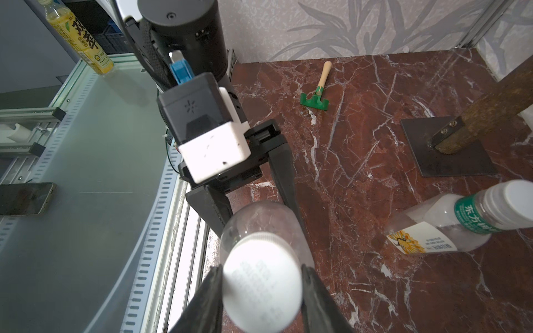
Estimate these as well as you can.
range to the white cap located at (261, 273):
0.088 m
wrist-cam fingertip alignment to the white cap located at (261, 273):
Right: 0.000 m and up: 0.007 m
